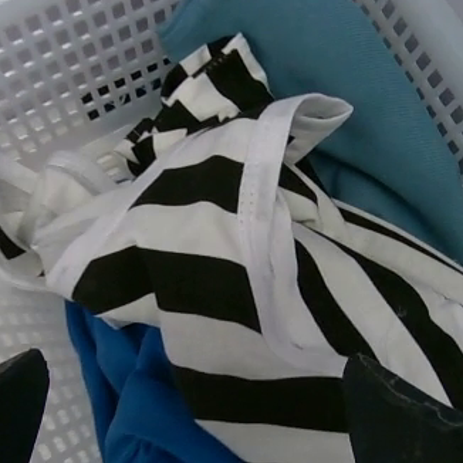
Measuring sideways from the basket near (37, 60), which edge of the frame, right or left, could a ruler reach only in the longest distance? Answer: right
Suppose two grippers wait at opposite side edges of the image. Which one, left or right, has the longer reach to the basket near (37, 60)? Answer: right
